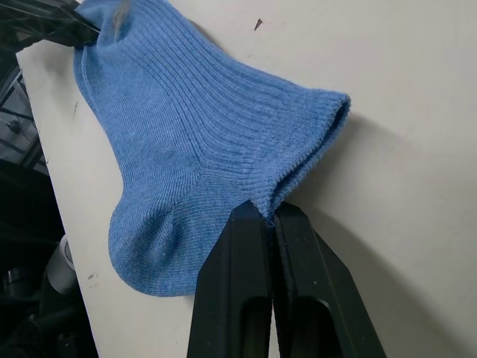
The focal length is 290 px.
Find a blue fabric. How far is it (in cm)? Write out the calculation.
Position in the image: (211, 133)
Edge pixels: (111, 259), (219, 50)
Span in the image = √((219 − 111)² + (259 − 50)²) = 235 px
True span ≈ 10.6 cm
Distance from the camera = focal length × true span ÷ span in the image = 290 × 10.6 ÷ 235 = 13.1 cm
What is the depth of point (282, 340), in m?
0.07
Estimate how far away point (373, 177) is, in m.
0.09
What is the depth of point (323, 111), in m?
0.09
